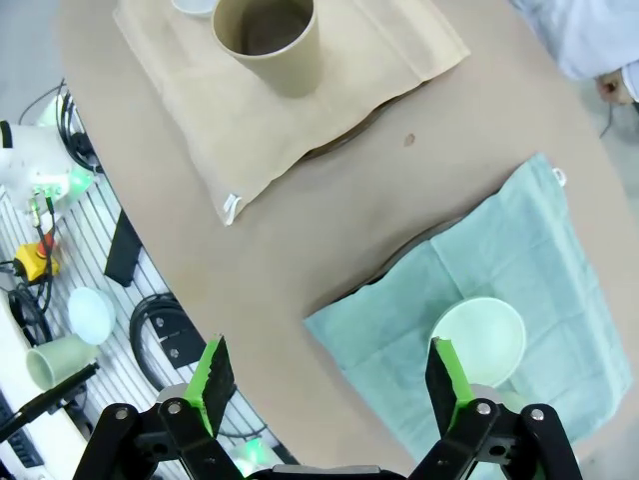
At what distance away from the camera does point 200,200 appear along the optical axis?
43.1 cm

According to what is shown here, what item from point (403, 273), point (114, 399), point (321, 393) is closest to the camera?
point (403, 273)

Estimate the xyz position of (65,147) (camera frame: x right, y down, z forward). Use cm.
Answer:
(-49.8, -19.5, 55.4)

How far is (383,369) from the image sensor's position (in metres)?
0.42

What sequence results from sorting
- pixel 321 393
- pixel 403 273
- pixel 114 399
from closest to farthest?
pixel 403 273 < pixel 321 393 < pixel 114 399

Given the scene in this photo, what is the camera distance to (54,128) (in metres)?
0.55

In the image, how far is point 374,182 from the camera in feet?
1.33

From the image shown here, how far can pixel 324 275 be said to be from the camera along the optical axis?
1.397ft

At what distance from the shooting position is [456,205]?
0.40 metres

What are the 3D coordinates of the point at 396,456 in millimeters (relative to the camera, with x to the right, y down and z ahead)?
(103, 292, 446)

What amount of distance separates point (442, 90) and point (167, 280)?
421mm

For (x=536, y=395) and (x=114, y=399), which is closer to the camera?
(x=536, y=395)

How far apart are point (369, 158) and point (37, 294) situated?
0.73 metres

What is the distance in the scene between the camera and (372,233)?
1.357ft

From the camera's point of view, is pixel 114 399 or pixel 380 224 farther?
pixel 114 399

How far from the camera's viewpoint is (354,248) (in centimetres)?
41.8

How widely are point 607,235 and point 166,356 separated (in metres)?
0.75

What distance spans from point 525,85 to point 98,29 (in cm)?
62.5

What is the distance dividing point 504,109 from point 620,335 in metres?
0.36

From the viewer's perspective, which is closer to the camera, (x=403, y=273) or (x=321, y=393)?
(x=403, y=273)

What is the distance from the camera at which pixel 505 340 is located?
36.5cm

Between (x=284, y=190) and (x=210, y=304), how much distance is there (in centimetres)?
17.3

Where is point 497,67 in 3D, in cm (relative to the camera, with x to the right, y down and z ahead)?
(21.4, -22.3, 37.1)
